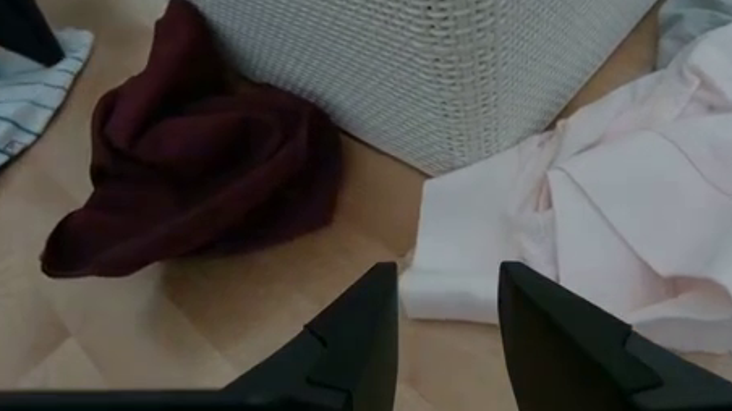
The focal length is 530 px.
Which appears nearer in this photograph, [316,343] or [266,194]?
[316,343]

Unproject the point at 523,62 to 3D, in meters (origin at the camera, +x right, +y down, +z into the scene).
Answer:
(0.067, -0.060, 0.216)

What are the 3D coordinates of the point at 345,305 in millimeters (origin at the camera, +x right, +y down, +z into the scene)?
(-3, 16, 83)

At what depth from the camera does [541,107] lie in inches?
9.96

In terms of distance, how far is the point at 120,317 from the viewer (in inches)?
10.70

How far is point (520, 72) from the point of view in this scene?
217 millimetres

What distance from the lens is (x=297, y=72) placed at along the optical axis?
28.8 cm

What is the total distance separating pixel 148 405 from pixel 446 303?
7.53 inches

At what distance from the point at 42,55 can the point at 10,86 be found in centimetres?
3.8

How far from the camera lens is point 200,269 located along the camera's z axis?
27.8cm

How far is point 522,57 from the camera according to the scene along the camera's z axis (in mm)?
212

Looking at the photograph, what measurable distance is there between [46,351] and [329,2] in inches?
8.61

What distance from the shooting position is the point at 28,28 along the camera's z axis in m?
0.412

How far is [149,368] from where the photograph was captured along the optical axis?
0.250m

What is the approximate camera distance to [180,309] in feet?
0.870

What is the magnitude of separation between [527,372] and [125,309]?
9.45 inches

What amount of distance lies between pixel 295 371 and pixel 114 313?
24.5cm

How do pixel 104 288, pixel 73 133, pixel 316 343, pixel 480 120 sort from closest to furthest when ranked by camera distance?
1. pixel 316 343
2. pixel 480 120
3. pixel 104 288
4. pixel 73 133

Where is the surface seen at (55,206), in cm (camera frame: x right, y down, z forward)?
(-19.1, 0.0, 33.5)

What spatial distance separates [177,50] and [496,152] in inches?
7.08

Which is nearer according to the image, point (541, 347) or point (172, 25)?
point (541, 347)

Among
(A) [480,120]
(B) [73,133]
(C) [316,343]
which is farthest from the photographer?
(B) [73,133]
